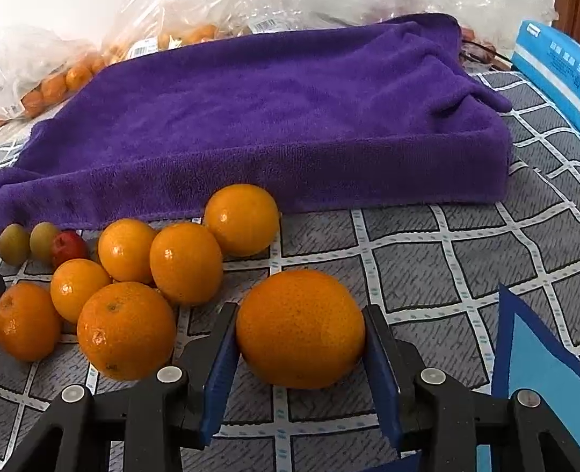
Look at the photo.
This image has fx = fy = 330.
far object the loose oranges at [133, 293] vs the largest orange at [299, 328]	The loose oranges.
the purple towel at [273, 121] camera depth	225mm.
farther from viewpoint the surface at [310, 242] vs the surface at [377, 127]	The surface at [377, 127].
